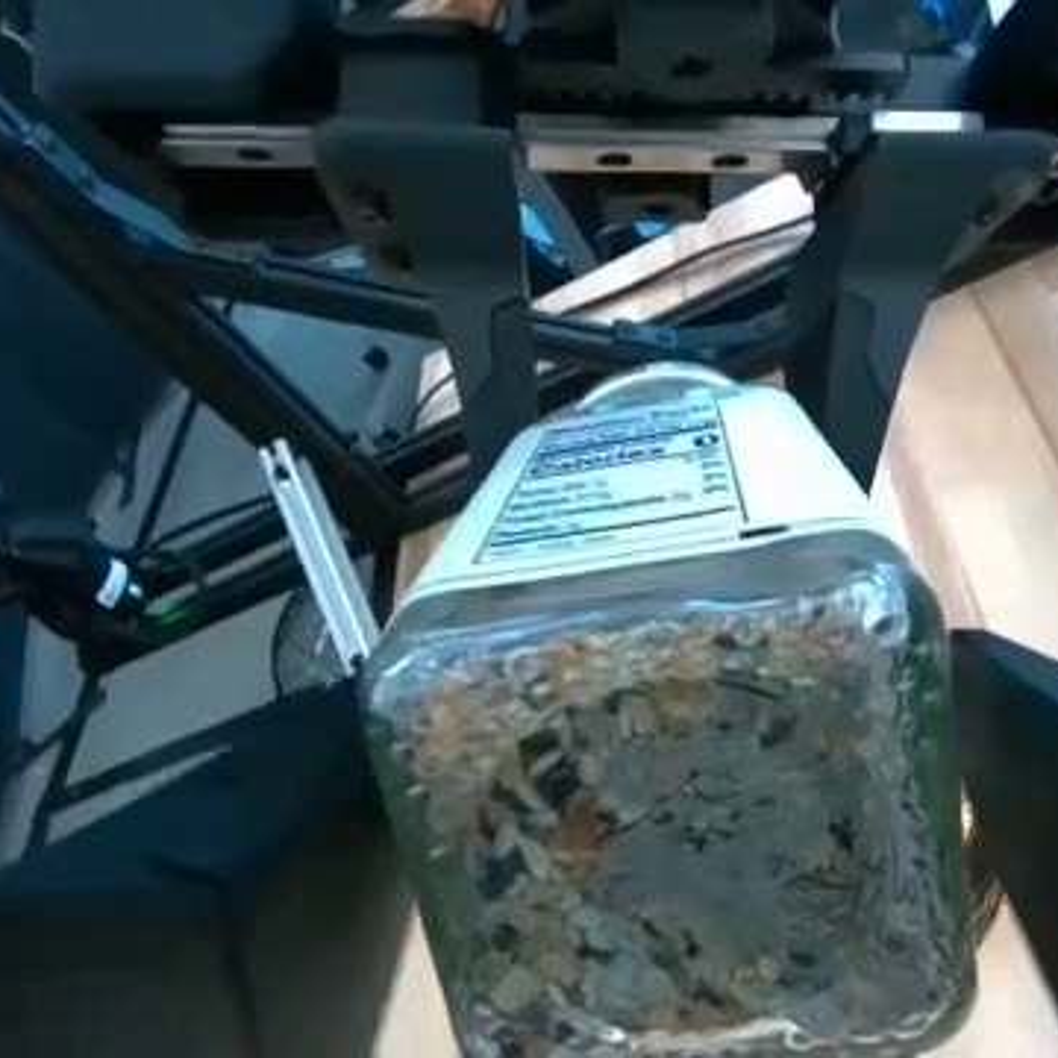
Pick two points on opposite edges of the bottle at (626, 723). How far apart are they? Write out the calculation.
Physical size ≈ 4.5 cm
Endpoints: (370, 746), (947, 695)
Size in pixels = √((947 - 370)² + (746 - 695)²) = 579 px
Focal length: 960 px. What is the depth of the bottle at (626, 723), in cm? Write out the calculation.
Distance from the camera = focal length · physical size / size in pixels = 960 · 4.5 / 579 = 7.5 cm
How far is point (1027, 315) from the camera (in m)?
0.477
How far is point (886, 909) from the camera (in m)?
0.076
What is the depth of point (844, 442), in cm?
15.7
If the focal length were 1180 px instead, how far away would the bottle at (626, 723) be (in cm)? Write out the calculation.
Distance from the camera = focal length · physical size / size in pixels = 1180 · 4.5 / 579 = 9.2 cm
